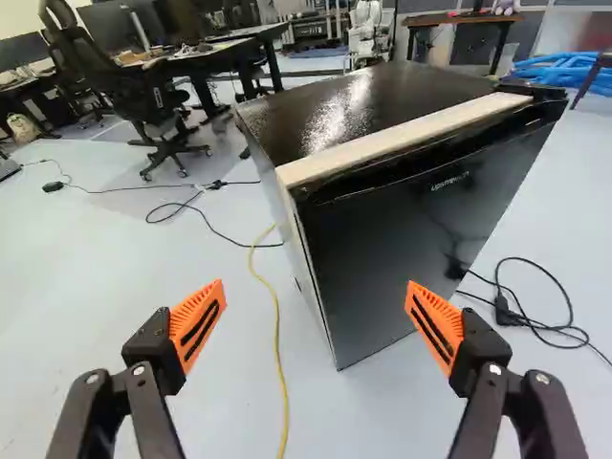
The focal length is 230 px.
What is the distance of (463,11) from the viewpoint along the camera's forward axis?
2.22 metres

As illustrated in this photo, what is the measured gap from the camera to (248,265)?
3.950 ft

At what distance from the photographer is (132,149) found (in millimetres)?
2576

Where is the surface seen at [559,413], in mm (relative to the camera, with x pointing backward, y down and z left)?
(-84, 68, -96)

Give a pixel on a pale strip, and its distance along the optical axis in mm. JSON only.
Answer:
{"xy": [402, 138], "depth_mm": 316}

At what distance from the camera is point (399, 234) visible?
385 mm

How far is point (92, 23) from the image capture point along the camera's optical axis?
1360 millimetres

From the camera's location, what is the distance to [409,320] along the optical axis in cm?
75.5

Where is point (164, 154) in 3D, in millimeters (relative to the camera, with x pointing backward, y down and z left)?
(-2076, -775, 1374)

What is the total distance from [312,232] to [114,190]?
96.65 inches

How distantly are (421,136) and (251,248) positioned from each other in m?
1.12

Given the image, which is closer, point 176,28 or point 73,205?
point 176,28

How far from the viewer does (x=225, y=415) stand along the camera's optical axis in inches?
30.25

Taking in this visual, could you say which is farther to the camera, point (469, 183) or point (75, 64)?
point (75, 64)

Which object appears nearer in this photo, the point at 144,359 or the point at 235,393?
the point at 144,359

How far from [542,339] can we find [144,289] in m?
1.77

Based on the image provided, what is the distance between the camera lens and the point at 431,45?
8.688 ft

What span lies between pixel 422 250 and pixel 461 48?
3.32m
